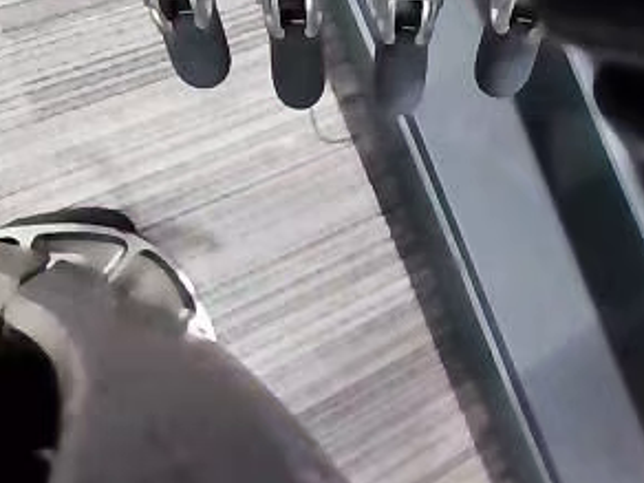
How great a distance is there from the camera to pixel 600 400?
575 mm

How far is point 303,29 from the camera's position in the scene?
6.22 inches

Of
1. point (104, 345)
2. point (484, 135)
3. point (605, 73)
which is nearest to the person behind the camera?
point (605, 73)

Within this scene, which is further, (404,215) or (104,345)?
(404,215)

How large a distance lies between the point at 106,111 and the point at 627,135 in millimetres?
575

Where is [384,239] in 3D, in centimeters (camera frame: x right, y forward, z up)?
(6.6, 66.5, 0.2)

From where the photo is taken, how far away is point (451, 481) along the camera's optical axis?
0.674m

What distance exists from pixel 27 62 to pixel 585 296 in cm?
51.6

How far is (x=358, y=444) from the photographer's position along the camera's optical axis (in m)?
0.649

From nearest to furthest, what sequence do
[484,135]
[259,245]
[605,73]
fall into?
[605,73] → [484,135] → [259,245]

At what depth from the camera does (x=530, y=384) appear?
0.558 metres

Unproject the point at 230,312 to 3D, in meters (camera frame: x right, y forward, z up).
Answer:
(-0.081, 0.619, -0.065)

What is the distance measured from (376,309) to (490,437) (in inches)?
7.43

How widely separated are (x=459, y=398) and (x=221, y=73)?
57.3 centimetres

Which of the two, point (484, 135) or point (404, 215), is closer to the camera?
point (484, 135)

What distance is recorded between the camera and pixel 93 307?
5.94 inches

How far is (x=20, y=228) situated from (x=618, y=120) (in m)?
0.563

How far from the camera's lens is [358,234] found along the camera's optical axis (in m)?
0.658

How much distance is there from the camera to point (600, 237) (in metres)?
0.583

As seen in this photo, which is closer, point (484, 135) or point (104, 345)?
point (104, 345)

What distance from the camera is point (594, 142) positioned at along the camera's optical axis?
1.920ft

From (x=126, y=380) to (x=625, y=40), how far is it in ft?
0.262

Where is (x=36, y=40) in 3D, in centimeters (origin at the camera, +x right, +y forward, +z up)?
(-23.5, 58.5, 16.6)
